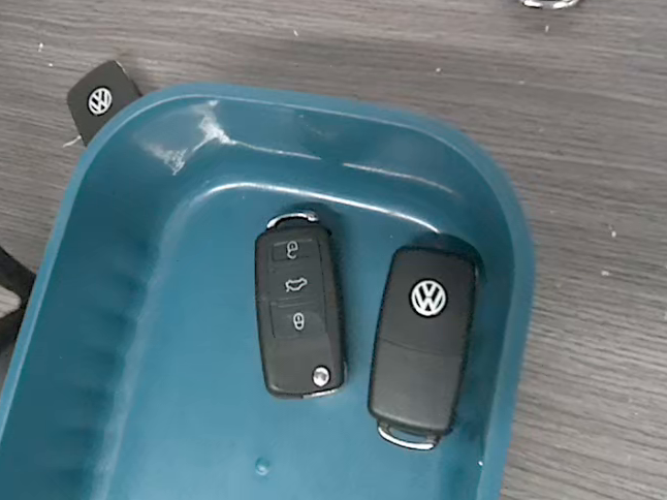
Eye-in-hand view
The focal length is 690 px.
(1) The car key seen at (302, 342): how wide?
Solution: Roughly 3.3 centimeters.
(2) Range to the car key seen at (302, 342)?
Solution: About 26.7 centimeters from the camera.
